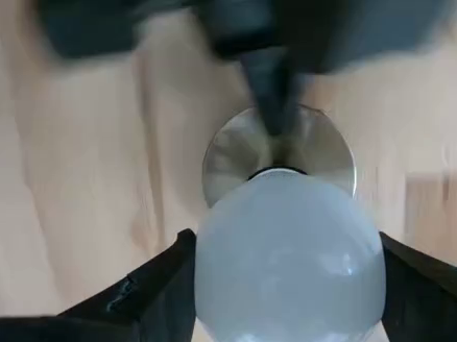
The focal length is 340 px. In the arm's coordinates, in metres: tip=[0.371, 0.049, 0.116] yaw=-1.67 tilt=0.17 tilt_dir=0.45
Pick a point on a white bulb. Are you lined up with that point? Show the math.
White bulb: at (291, 264)
Where the gripper would land: (285, 247)
Error right in the image ≈ 0.002 m
Error up in the image ≈ 0.004 m
Image right, in the arm's axes = (cos(yaw), sin(yaw)) = (cos(-1.67), sin(-1.67)) = (-0.099, -0.995)
Image up, in the arm's axes = (-sin(yaw), cos(yaw)) = (0.995, -0.099)
Move = error right × image right + error up × image up = 0.002 × (-0.099, -0.995) + 0.004 × (0.995, -0.099) = (0.004, -0.002) m
New position = tip + move = (0.371, 0.049) + (0.004, -0.002) = (0.375, 0.047) m
Length of the move = √(0.004² + (-0.002)²) = 0.004 m
Lined up (within 0.02 m)? 0.004 < 0.02, so yes
